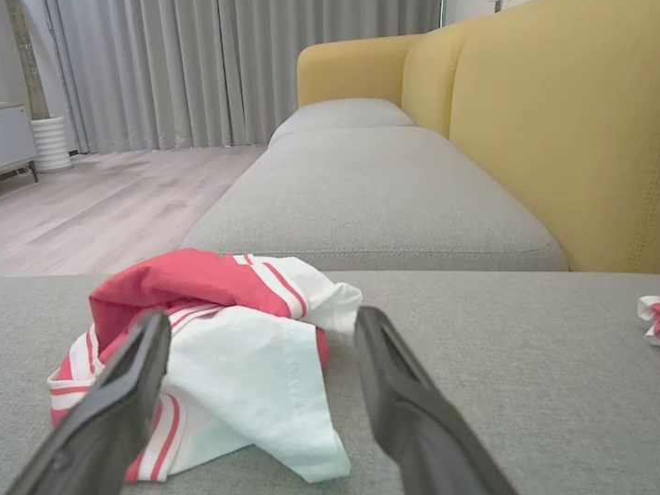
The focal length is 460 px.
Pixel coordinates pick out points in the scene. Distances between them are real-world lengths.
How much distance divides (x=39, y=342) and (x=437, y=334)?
30.2 centimetres

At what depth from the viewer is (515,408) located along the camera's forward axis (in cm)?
26.5

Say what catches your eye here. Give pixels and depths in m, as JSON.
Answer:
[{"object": "garment", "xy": [219, 353], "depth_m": 0.217}]

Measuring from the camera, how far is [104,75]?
3.536 meters

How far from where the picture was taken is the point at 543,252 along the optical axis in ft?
2.084

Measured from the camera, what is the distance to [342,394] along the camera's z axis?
0.882 feet

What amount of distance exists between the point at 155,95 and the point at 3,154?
1.418 metres

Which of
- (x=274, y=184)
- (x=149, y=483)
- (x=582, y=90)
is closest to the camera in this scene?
(x=149, y=483)

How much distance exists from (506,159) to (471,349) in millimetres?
751

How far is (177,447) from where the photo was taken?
225 millimetres

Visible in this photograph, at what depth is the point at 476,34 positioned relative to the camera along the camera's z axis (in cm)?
135.5

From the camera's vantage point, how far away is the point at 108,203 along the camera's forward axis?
2.162 metres

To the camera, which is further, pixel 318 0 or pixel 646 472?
pixel 318 0

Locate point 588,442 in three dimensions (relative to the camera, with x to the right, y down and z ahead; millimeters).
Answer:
(131, 100, 245)

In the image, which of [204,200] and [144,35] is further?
[144,35]

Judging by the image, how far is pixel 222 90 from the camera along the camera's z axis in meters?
3.567

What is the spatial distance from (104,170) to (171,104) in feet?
2.903

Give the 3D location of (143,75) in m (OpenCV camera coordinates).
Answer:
(-1.472, -1.365, 3.535)
